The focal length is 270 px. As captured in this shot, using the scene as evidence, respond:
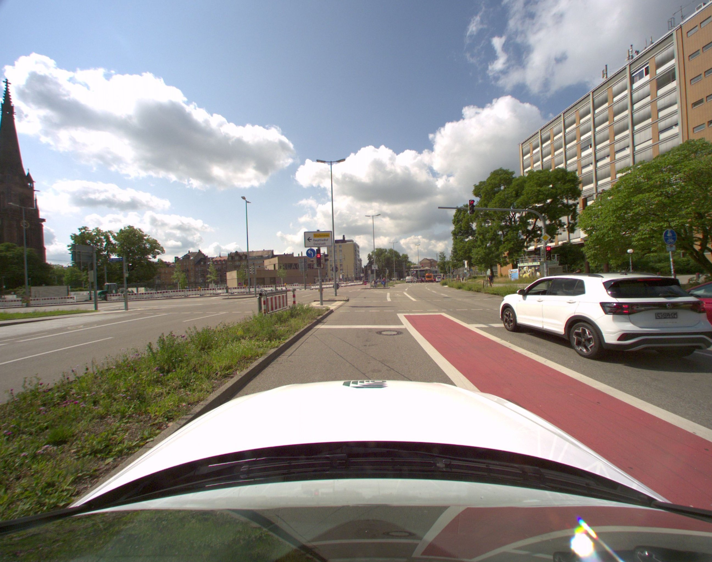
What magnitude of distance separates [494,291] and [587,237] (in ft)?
22.9

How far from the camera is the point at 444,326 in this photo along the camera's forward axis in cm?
834

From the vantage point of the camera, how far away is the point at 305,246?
53.1 ft

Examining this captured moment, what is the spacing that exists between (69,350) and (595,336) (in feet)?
36.7

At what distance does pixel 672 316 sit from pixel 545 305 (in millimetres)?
1872

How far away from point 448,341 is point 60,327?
1473 cm

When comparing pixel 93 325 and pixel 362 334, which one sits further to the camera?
pixel 93 325

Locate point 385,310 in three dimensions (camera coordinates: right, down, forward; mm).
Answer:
(1194, 1507, 13150)

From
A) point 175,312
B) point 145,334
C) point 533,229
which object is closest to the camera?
point 145,334

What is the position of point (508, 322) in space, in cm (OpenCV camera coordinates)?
(420, 120, 759)

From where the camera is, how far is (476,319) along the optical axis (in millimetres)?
9591

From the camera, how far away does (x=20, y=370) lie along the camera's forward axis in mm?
4811

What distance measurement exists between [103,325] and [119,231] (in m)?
89.2

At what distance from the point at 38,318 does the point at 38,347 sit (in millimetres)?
11849

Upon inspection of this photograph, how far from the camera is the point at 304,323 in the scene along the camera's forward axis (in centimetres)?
829

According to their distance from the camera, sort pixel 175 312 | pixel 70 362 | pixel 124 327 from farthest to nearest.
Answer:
pixel 175 312
pixel 124 327
pixel 70 362

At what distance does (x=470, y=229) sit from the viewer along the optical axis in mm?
51692

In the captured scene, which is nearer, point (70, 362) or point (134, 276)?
point (70, 362)

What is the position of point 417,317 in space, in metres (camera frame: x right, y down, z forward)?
(2.19, 1.46, 10.36)

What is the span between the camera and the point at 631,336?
4304 millimetres

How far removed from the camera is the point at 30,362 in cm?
542

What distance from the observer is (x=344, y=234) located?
53.8 ft
